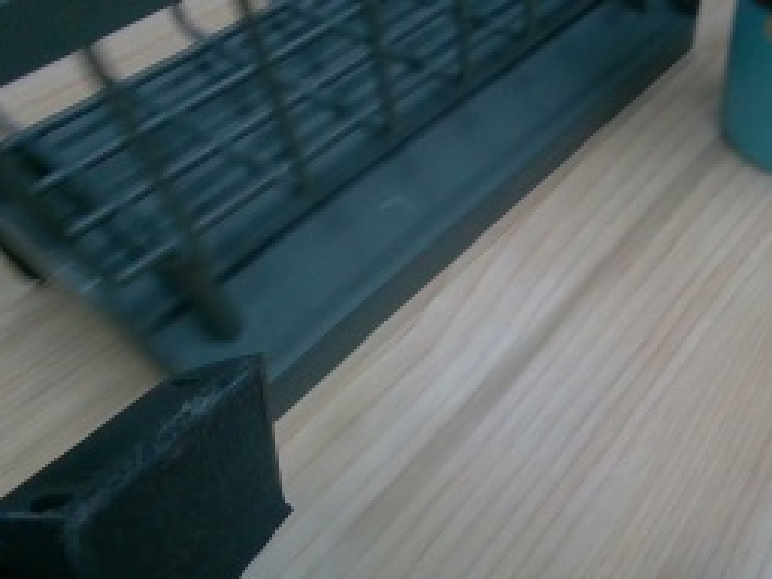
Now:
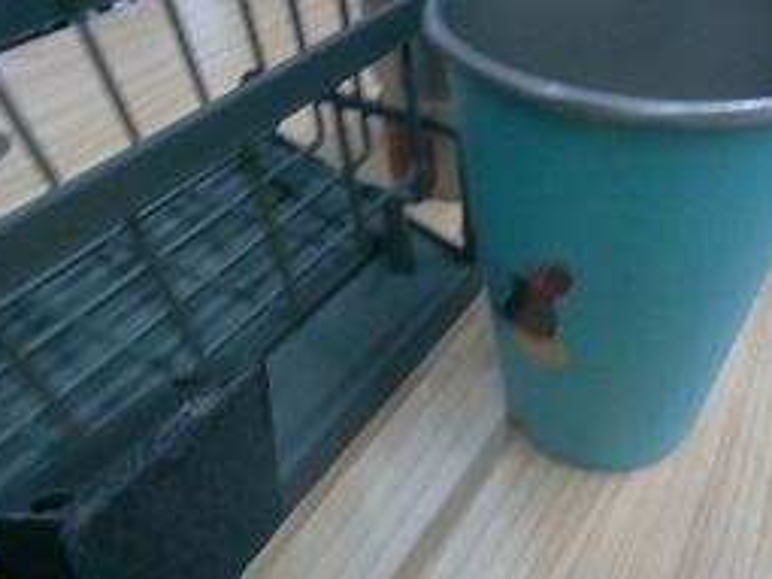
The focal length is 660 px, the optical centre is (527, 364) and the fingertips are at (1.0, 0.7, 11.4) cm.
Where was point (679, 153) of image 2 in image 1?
out of view
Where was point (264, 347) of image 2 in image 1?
[502, 66]
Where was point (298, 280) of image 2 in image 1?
[537, 10]
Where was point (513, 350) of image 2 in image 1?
[760, 43]
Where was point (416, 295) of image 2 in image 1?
[647, 30]
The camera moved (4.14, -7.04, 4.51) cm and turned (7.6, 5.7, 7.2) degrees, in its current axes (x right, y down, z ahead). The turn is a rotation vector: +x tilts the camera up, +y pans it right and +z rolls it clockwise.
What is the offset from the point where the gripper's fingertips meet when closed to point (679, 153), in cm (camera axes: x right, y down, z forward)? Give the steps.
Match in image 1: out of view, so can't triangulate
Depth ≈ 10.2 cm
Right of the camera = (x − centre x) × depth ÷ focal length = (679 − 527) × 10.2 ÷ 660 = 2.3 cm
Down from the camera = (y − centre y) × depth ÷ focal length = (153 − 364) × 10.2 ÷ 660 = -3.3 cm
From the fingertips = (right, down, depth) − fingertips = (2.3, -3.3, 10.2) − (1.0, 0.7, 11.4) = (1.3, -4.0, -1.2) cm
Is that point where the fingertips would close? no
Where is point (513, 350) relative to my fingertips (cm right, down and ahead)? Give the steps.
Match in image 1: (760, 43)
Lens distortion: small
With the camera's turn undone = (760, 43) rotated by (-7.6, -5.7, -7.2) degrees = (645, 132)
Shift in y = 132 − 350 = -218 px
Pixels from centre = 132 − 364 = -232 px
Depth = (focal length × move down − pixels from centre × move ahead) ÷ shift = (660 × (-7.04) − (-232) × 4.51) ÷ (-218) = (-4646.4 − (-1046.32)) ÷ (-218) = -3600.08 ÷ (-218) = 16.5 cm
Right of the camera = (x − centre x) × depth ÷ focal length = (513 − 527) × 16.5 ÷ 660 = -0.3 cm
Down from the camera = (y − centre y) × depth ÷ focal length = (350 − 364) × 16.5 ÷ 660 = -0.3 cm
From the fingertips = (right, down, depth) − fingertips = (-0.3, -0.3, 16.5) − (1.0, 0.7, 11.4) = (-1.3, -1.0, 5.1) cm
Is that point where the fingertips would close? no
